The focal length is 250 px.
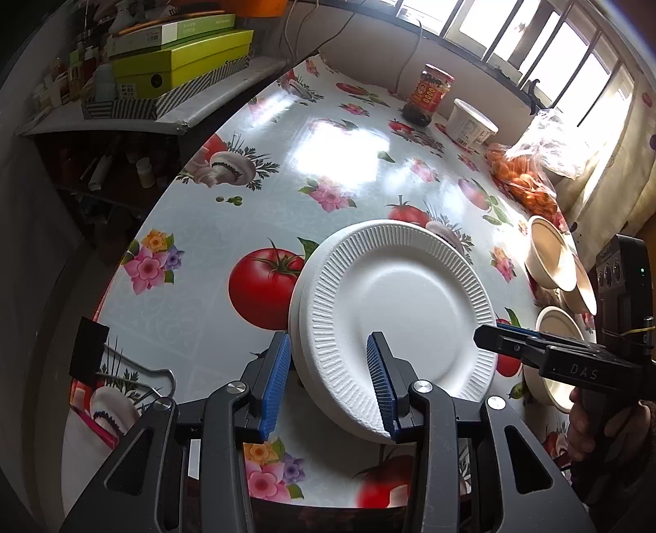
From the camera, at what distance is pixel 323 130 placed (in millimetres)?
310

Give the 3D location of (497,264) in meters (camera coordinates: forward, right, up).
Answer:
(0.276, 0.226, 0.015)

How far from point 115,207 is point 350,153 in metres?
0.79

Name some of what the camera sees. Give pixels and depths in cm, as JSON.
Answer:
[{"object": "tomato-print tablecloth", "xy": [254, 205], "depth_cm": 21.7}, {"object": "white foam plates", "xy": [402, 304], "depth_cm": 18.1}]

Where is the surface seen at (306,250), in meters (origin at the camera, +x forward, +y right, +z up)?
(0.208, -0.017, 0.021)

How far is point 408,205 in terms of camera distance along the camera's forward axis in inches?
10.82

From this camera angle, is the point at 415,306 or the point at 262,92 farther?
the point at 262,92

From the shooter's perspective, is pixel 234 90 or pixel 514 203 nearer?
pixel 234 90

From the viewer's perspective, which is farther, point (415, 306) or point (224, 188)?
point (224, 188)

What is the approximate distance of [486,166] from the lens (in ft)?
1.47

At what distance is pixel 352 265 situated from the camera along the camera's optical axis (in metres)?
0.17

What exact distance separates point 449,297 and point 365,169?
185 mm

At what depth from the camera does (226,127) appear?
24.2cm

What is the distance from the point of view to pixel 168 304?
6.14 inches

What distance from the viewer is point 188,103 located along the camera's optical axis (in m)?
0.29

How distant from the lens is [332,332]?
156 mm

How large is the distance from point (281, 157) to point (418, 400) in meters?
0.27

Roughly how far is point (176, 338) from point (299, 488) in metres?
0.13
